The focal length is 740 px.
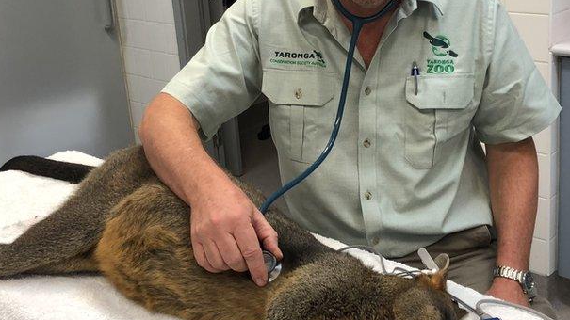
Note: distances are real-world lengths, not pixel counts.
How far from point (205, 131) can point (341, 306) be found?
67 centimetres

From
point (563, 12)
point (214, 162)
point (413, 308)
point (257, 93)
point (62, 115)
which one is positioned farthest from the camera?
point (62, 115)

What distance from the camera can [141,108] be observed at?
16.1 ft

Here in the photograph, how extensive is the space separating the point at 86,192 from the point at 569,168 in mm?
2126

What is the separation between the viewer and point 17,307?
5.30 feet

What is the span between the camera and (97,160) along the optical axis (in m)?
2.49

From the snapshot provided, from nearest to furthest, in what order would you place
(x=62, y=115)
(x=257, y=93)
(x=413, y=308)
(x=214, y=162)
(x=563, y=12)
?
(x=413, y=308) < (x=214, y=162) < (x=257, y=93) < (x=563, y=12) < (x=62, y=115)

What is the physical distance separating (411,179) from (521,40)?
46 centimetres

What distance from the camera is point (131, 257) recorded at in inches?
66.2

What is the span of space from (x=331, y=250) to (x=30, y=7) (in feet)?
10.3

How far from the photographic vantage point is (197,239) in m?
1.51

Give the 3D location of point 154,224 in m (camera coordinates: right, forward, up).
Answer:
(-0.30, 1.69, -0.15)

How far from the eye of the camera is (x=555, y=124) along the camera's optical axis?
3117 mm

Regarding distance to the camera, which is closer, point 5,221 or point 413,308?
point 413,308

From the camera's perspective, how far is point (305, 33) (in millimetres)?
1904

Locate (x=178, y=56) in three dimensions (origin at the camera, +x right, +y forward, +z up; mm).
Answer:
(-639, 4486, 619)

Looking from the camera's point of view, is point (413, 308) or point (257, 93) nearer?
point (413, 308)

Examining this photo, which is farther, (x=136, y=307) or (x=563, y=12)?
(x=563, y=12)

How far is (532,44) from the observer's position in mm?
3080

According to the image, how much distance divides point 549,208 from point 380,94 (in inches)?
66.5

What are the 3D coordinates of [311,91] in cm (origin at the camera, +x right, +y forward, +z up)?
(7, 190, 17)

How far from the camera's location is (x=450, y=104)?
183 cm

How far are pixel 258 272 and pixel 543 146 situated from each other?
204cm
